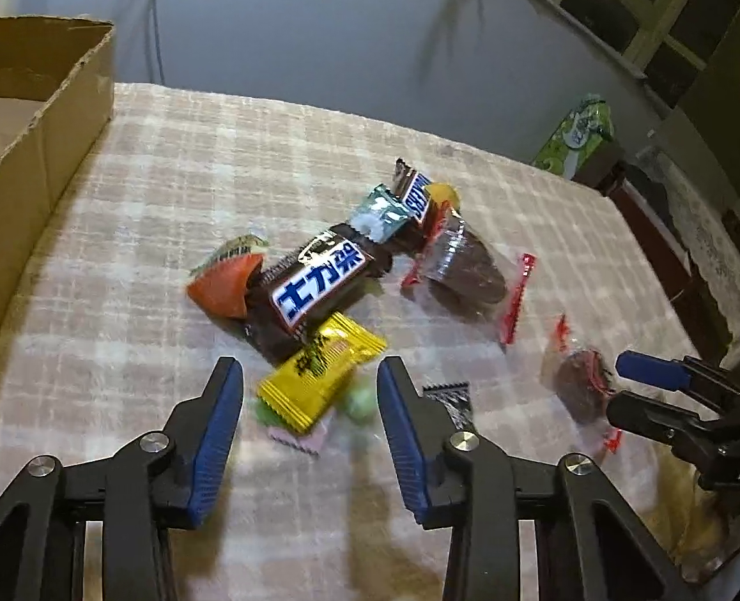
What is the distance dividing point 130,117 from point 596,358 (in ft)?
1.084

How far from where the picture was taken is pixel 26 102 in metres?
0.158

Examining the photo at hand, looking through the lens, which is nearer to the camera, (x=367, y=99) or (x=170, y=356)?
(x=170, y=356)

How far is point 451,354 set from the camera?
204 mm

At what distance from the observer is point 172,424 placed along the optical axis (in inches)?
3.14

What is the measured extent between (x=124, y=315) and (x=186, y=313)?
0.027m

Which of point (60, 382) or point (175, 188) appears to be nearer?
point (60, 382)

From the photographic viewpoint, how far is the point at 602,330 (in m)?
0.286

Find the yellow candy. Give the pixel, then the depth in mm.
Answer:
(320, 382), 142 mm

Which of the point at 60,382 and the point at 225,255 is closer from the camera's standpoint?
the point at 60,382

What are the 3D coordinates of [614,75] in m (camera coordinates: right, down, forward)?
(0.654, -0.541, 0.739)

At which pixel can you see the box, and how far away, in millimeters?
[20, 200], 100 millimeters

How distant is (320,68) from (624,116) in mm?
876

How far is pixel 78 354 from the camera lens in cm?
12.0

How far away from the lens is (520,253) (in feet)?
0.944

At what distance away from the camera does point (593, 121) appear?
2.472 ft

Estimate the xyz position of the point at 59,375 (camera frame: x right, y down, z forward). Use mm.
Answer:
(-115, 32, 112)

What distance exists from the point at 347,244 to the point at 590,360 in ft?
0.529

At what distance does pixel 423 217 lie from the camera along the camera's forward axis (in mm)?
226
